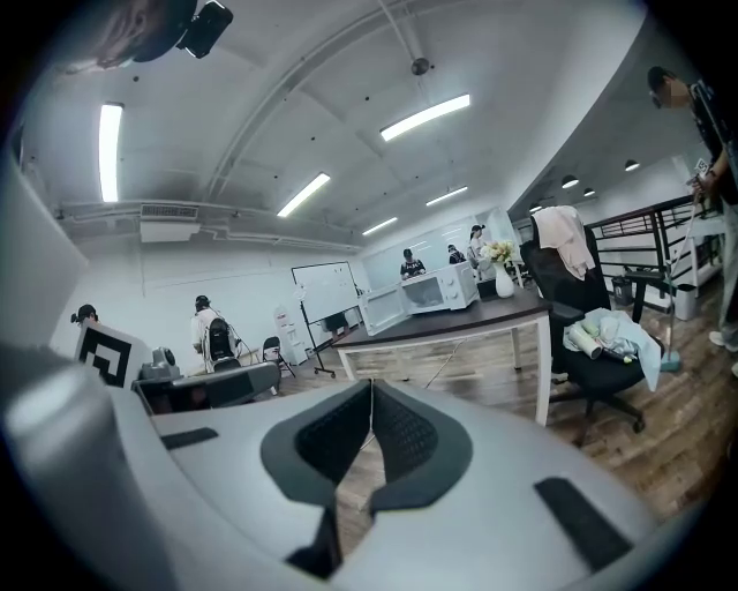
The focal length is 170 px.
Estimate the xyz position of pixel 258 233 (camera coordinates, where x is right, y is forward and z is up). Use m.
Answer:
(-2.424, 3.234, 1.328)

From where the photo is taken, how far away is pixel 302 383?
8.149ft

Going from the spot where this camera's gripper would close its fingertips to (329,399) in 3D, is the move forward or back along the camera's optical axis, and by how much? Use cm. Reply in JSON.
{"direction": "back", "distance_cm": 2.6}

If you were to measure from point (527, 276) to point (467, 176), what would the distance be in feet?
11.572

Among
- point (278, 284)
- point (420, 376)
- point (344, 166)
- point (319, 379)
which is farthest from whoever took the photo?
point (278, 284)

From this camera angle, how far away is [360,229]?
625.7 cm

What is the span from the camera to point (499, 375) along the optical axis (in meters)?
1.245

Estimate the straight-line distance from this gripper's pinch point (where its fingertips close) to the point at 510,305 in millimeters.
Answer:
892

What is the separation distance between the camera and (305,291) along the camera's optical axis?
2605 millimetres

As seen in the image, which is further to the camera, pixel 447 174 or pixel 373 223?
pixel 373 223

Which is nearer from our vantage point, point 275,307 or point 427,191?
point 275,307

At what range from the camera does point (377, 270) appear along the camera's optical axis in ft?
20.725

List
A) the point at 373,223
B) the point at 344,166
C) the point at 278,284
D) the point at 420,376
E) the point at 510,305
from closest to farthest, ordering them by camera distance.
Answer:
the point at 510,305
the point at 420,376
the point at 344,166
the point at 278,284
the point at 373,223

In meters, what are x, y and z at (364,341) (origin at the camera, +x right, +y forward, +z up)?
(-0.043, 0.993, -0.263)

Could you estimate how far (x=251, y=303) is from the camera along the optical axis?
3.302m

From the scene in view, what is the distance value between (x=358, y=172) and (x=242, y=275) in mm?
3553

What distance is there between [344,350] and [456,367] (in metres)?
1.270

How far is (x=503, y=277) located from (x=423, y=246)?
5088mm

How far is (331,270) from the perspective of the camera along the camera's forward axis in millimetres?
3092

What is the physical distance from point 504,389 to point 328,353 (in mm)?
3334

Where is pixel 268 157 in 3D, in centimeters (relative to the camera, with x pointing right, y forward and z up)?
(-182.1, 230.6, 241.8)

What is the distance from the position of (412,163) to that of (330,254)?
3561 mm

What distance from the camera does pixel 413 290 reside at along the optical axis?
47.16 inches

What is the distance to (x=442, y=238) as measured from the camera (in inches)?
210.38

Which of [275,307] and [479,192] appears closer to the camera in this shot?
[275,307]

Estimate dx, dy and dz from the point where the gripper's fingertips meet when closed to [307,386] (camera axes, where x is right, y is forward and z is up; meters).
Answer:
(-0.971, 2.262, -1.306)

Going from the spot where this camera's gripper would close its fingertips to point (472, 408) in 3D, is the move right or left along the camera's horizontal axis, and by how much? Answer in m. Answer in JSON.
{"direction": "right", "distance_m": 0.054}
